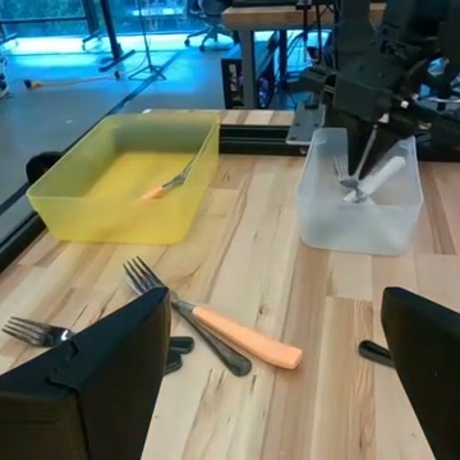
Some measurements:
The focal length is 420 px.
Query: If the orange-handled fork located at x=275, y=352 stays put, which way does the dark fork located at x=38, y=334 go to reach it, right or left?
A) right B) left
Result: A) right
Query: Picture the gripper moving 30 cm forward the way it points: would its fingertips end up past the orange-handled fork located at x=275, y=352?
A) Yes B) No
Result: A) Yes
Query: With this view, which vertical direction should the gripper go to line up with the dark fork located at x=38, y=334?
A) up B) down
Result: B) down
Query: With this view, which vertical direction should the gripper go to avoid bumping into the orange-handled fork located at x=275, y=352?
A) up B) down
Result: A) up
